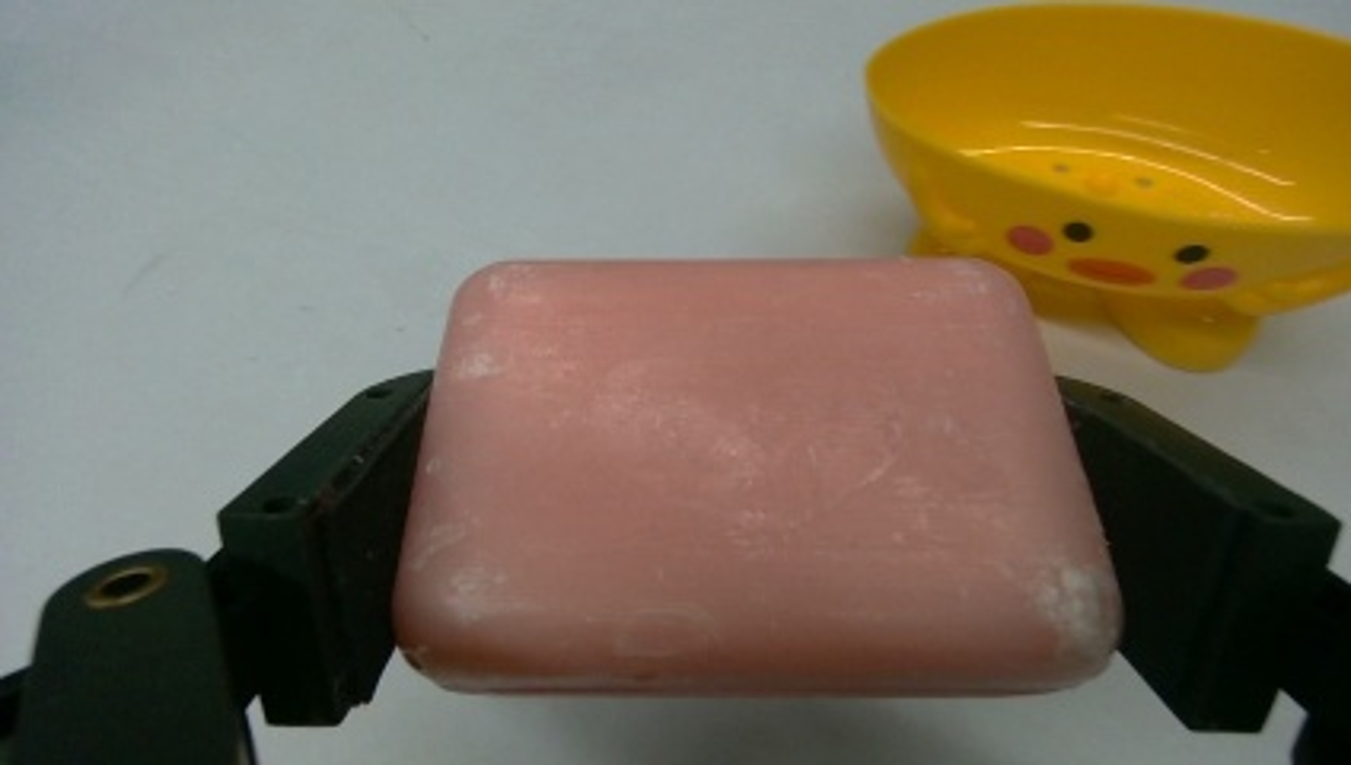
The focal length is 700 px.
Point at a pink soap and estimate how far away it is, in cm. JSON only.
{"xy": [753, 502], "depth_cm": 6.9}
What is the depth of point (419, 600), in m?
0.07
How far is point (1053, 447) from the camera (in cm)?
7.1
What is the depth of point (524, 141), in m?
0.26
